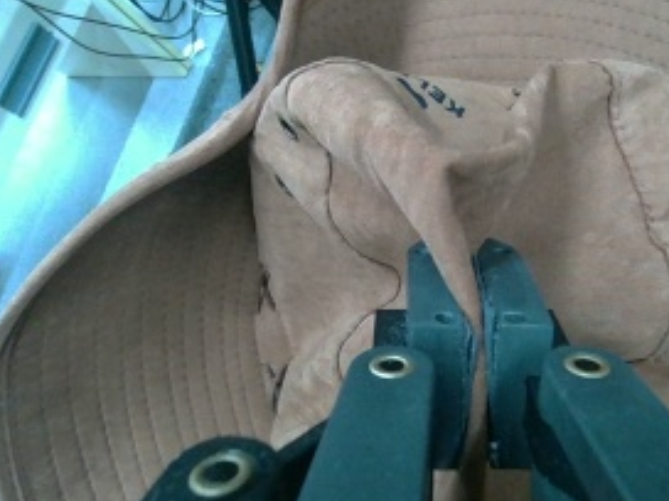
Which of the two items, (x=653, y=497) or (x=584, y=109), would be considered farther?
(x=584, y=109)

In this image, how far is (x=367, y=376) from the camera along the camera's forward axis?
2.80 inches

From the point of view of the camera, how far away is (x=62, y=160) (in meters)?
1.76

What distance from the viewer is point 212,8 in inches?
63.92

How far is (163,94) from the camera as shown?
1650mm

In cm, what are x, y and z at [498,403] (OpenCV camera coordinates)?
(2.6, 2.4, 8.1)

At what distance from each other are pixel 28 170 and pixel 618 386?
203.1cm

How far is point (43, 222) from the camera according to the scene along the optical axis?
1693 millimetres

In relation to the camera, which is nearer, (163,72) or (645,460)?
(645,460)

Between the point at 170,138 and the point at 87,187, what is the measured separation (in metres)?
0.31

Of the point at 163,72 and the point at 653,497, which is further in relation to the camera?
the point at 163,72

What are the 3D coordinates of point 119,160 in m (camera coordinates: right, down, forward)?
(-0.619, -0.262, 1.638)

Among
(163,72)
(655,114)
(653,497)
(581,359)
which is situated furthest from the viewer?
(163,72)

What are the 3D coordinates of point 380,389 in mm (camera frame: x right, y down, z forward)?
(6, 18, 68)

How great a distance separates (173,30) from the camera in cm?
162.7

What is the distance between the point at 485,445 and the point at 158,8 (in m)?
1.80

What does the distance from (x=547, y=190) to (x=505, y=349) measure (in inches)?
3.23

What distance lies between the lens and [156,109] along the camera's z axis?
164.3cm

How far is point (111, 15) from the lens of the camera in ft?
4.64

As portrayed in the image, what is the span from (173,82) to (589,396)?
1742 millimetres

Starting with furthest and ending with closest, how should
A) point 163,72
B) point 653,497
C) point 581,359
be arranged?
point 163,72
point 581,359
point 653,497

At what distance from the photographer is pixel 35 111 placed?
1.32m

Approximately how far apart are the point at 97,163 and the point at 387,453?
1.79m
